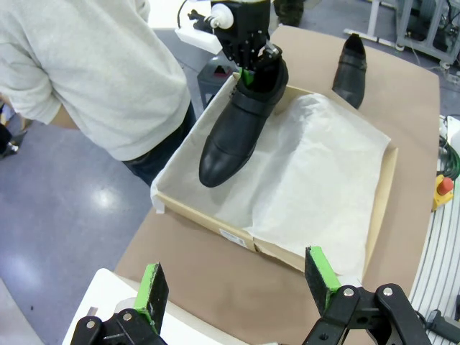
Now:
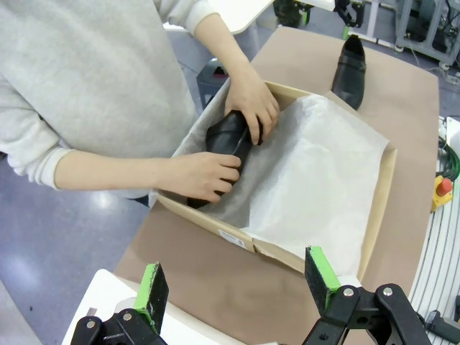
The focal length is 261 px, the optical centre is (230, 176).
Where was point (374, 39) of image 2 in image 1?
[375, 38]
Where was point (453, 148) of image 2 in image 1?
[454, 147]
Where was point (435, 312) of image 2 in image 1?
[436, 311]
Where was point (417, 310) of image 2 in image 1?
[418, 309]
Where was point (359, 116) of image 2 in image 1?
[360, 115]
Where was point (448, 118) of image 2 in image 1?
[449, 117]
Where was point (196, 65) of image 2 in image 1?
[197, 64]
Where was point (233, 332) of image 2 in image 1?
[234, 331]
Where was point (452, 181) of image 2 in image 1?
[453, 180]
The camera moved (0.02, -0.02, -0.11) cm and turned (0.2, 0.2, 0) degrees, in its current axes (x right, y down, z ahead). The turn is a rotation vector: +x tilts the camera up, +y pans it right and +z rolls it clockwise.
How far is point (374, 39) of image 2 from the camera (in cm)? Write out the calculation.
In image 1: (375, 38)
Lens distortion: too large to triangulate
Depth ≈ 196.5 cm
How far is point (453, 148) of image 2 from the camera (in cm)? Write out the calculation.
In image 1: (454, 147)
Lens distortion: too large to triangulate
Depth ≈ 60.0 cm
